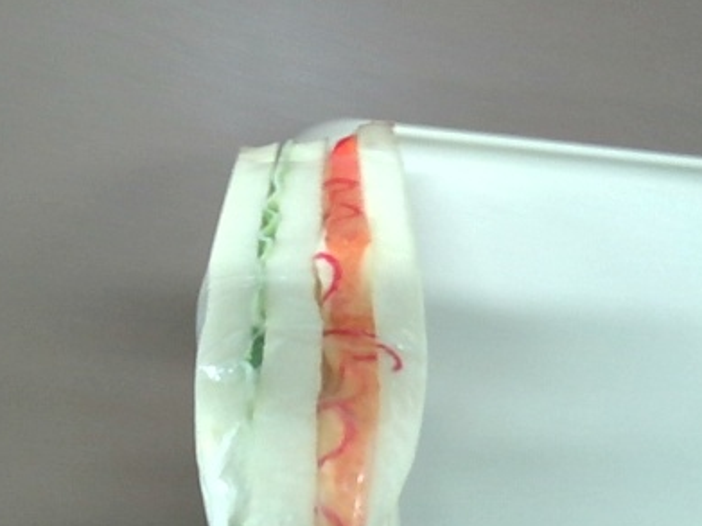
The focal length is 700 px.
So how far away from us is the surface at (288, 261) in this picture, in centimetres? Roughly 14.8 centimetres from the viewpoint.
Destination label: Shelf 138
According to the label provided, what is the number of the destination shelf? Shelf 138
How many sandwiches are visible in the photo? There is one sandwich visible.
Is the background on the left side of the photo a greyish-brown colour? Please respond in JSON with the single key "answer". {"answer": "yes"}
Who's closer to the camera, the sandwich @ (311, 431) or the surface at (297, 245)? The sandwich @ (311, 431) is in front.
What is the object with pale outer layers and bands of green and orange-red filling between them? It is a sandwich.
